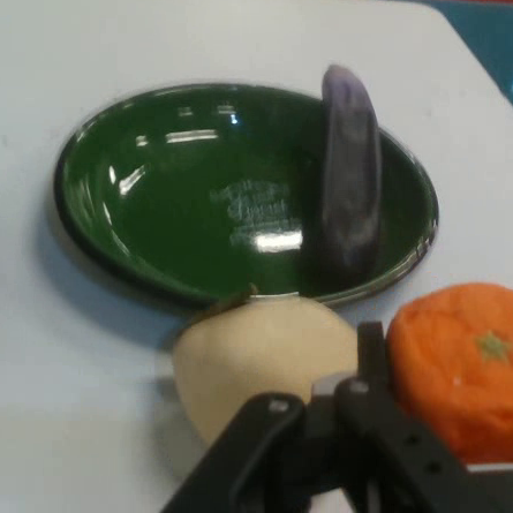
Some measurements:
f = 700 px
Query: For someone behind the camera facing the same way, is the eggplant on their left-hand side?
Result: no
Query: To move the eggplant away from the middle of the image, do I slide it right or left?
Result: right
